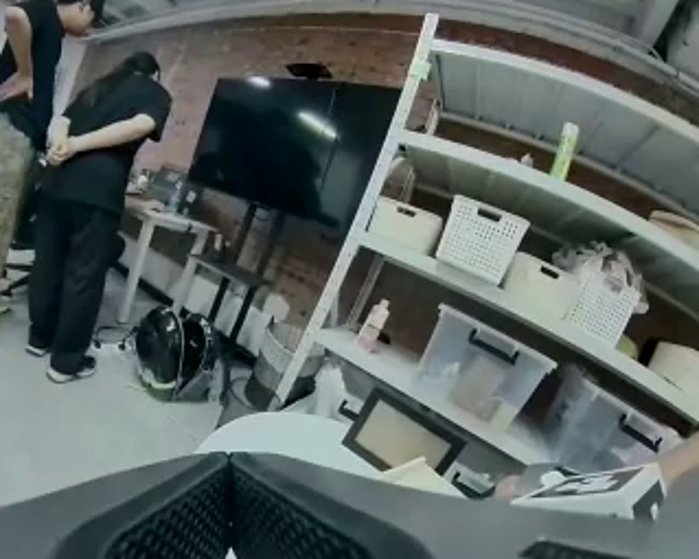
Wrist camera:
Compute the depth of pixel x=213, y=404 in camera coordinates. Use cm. About 150.7 centimeters from the camera.
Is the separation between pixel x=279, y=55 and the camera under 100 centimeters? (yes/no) No
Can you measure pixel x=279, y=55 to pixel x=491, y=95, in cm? ~160.3 centimeters
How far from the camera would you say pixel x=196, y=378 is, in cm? About 137.3 centimeters.
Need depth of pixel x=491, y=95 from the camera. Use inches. 59.5 inches from the camera.
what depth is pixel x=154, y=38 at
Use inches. Estimated at 107.5 inches.
